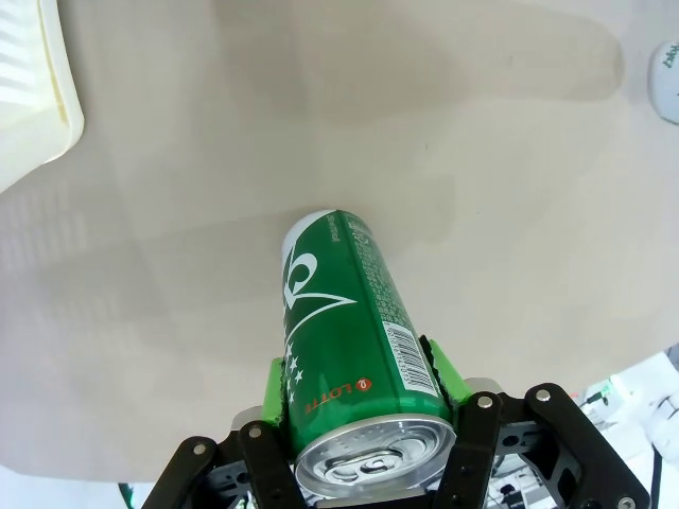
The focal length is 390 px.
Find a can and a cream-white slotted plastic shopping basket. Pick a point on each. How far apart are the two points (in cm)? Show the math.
Can: at (368, 414), depth ≈ 10.6 cm
Cream-white slotted plastic shopping basket: at (40, 113), depth ≈ 12.5 cm
Offset in the image plane ≈ 18.0 cm
Depth offset = 12.5 - 10.6 = 1.9 cm
Straight-line distance = √(offset in the image plane² + depth offset²) = √(18.0² + 1.9²) = 18.1 cm
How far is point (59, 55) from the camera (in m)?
0.13
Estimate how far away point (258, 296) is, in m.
0.23
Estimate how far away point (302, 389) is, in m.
0.12
